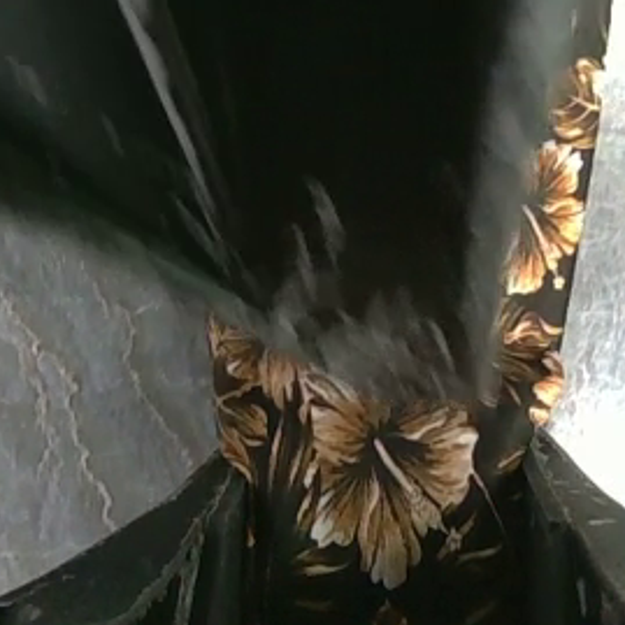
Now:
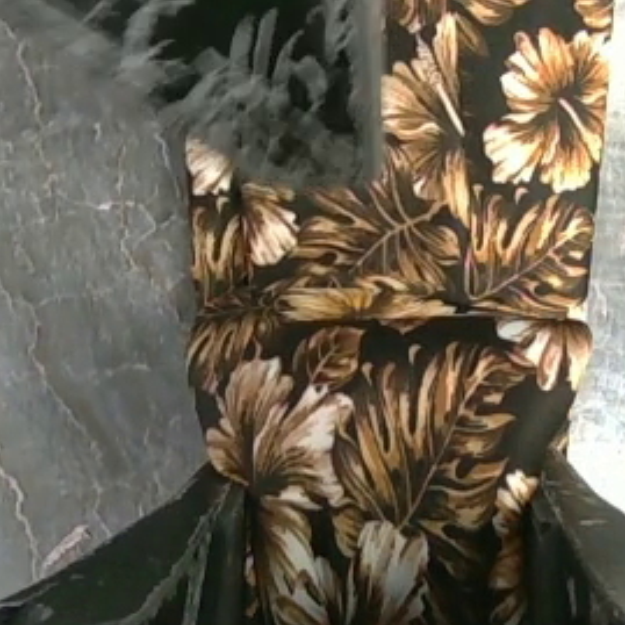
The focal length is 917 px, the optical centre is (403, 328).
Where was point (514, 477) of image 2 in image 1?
moved
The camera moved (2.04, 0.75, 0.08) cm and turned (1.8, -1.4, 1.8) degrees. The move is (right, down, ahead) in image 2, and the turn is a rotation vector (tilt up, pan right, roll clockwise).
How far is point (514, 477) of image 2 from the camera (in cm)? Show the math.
Same point in image 1: it moved, so can't triangulate
Depth ≈ 11.8 cm
